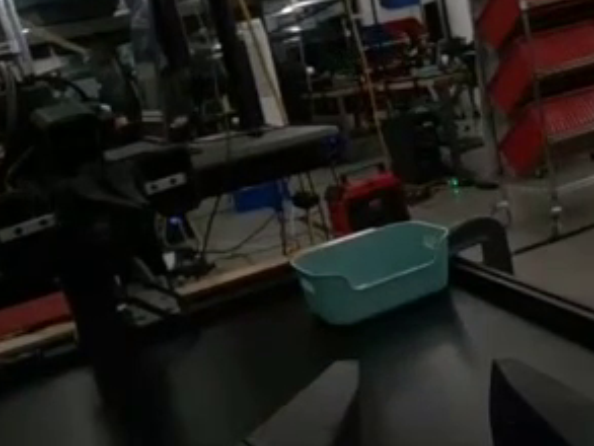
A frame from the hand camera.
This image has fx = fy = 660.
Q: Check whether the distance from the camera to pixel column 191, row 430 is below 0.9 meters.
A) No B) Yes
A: B
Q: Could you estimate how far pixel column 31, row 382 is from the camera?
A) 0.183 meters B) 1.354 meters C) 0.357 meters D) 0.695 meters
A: D
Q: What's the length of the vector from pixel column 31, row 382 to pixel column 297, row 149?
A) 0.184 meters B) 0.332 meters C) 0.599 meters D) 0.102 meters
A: C
